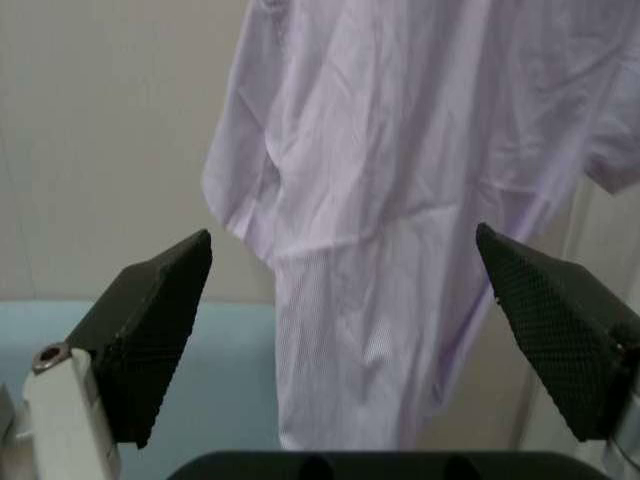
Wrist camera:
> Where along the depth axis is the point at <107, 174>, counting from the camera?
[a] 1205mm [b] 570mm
[b] 570mm
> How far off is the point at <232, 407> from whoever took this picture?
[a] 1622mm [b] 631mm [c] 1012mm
[b] 631mm
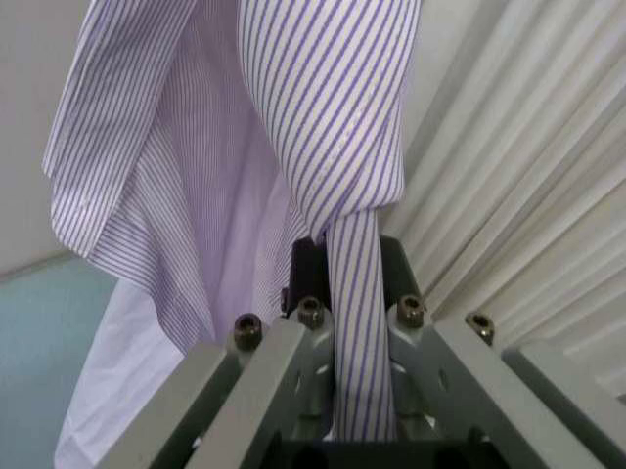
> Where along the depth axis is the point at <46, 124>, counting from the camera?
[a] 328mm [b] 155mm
[a] 328mm
